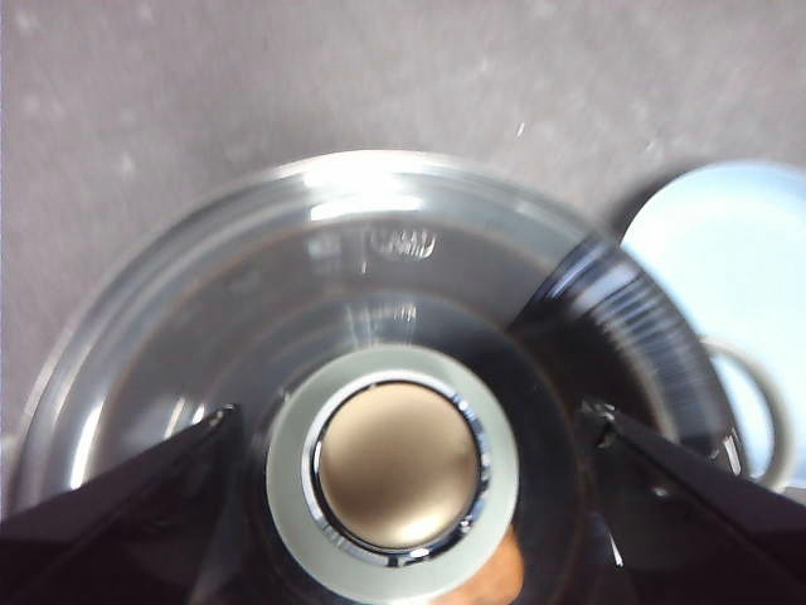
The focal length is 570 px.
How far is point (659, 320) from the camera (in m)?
0.218
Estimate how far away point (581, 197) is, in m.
0.386
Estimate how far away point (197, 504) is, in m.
0.108
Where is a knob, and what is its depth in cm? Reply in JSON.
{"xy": [397, 473], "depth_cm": 14.0}
